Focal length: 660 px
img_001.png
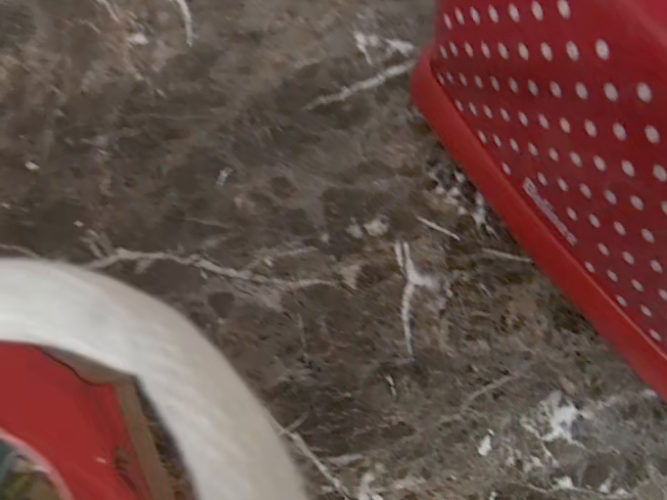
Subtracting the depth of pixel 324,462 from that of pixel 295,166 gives seven centimetres.
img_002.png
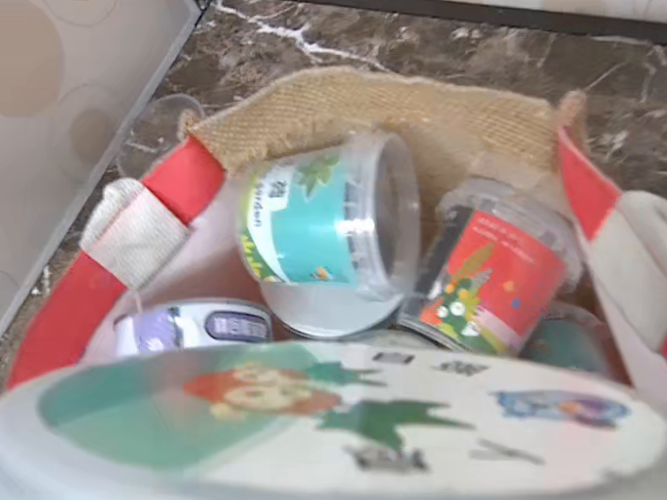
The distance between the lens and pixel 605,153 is forty-nine centimetres.
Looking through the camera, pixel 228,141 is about thirty centimetres away.
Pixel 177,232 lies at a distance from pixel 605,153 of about thirty-three centimetres.
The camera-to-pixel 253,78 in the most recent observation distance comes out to sixty-seven centimetres.
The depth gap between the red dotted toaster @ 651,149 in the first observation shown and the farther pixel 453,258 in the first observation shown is fourteen centimetres.
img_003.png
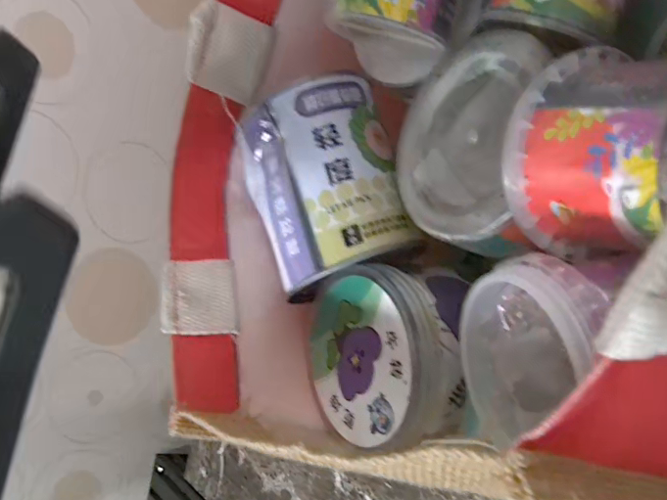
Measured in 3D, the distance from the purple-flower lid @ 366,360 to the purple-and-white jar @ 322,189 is eight centimetres.
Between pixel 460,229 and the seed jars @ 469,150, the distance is three centimetres.
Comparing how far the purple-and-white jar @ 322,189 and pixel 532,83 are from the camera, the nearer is pixel 532,83.
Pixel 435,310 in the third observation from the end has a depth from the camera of forty-one centimetres.
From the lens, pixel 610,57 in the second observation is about fifty-three centimetres away.
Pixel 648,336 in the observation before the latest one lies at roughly twenty-one centimetres from the camera.
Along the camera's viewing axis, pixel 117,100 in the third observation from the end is forty-eight centimetres out.
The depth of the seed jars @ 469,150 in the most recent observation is twenty-eight centimetres.
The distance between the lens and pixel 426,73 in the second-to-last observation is fifty-nine centimetres.
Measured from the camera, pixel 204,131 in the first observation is forty-seven centimetres away.
